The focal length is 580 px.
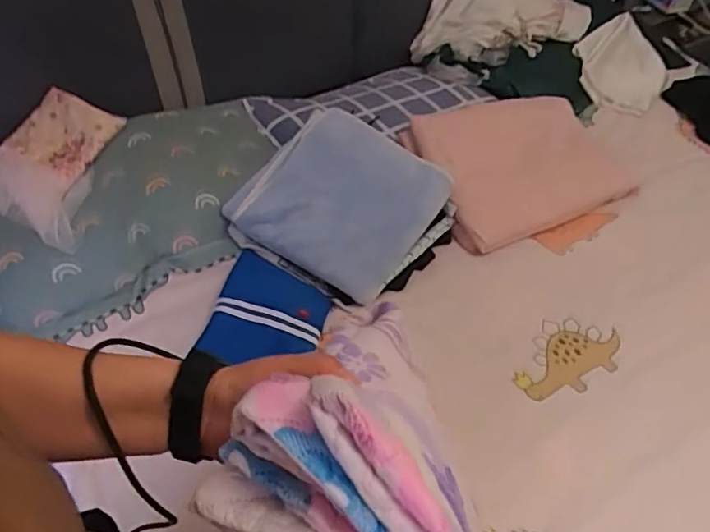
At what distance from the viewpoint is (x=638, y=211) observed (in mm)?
1264

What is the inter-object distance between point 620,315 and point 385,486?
0.910 metres

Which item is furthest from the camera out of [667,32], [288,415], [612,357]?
[667,32]

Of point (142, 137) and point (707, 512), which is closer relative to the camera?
point (707, 512)

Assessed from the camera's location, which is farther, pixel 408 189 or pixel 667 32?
pixel 667 32

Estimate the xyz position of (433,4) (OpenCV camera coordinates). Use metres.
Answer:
(0.208, -0.694, 1.533)

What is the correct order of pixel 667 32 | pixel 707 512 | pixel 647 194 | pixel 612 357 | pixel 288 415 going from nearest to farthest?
pixel 288 415
pixel 707 512
pixel 612 357
pixel 647 194
pixel 667 32

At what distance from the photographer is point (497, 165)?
4.191 feet

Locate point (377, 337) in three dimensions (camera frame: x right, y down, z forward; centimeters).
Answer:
(1.9, 5.9, 48.2)

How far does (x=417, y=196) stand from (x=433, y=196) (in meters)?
0.034

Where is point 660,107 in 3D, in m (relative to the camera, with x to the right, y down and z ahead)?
(0.796, -0.414, 1.507)

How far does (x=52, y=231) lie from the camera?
1.049 metres

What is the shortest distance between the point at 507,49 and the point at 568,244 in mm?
558

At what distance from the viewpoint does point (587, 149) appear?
1.345 m

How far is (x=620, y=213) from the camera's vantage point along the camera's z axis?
1.260 m

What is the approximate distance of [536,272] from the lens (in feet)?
3.797

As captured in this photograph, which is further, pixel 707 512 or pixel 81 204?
pixel 81 204

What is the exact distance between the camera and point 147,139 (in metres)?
1.181

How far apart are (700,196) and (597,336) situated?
1.658ft

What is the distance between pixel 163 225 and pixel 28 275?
254 millimetres

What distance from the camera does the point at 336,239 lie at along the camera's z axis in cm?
108.1

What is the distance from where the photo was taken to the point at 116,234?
3.598 ft

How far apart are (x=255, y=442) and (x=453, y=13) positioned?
143.8 centimetres
